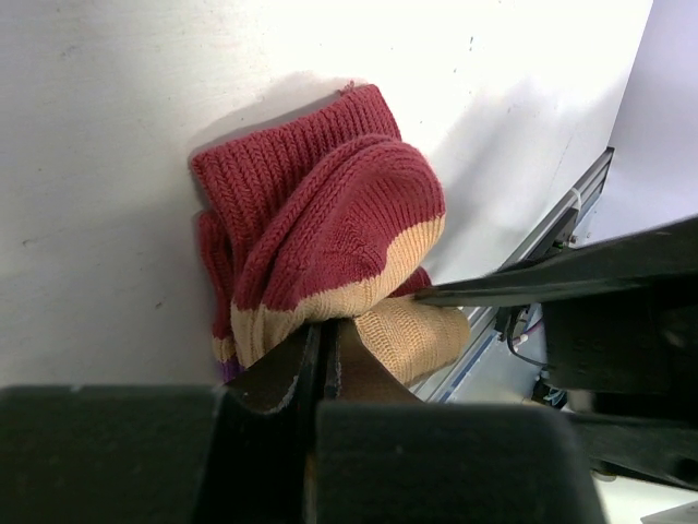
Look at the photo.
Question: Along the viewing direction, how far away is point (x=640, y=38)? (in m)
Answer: 0.520 metres

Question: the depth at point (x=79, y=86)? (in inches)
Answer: 3.2 inches

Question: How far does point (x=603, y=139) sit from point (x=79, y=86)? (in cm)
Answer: 61.9 centimetres

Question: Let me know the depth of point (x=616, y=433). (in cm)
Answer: 13.6 centimetres

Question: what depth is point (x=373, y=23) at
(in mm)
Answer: 137 millimetres

